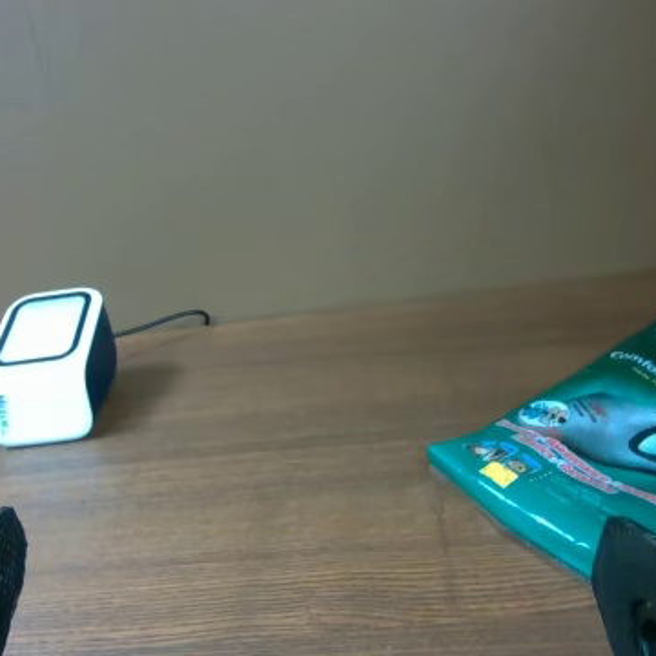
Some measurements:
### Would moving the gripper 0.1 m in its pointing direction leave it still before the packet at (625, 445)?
yes

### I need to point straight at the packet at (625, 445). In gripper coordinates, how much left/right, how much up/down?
It's 0.192 m to the right and 0.145 m down.

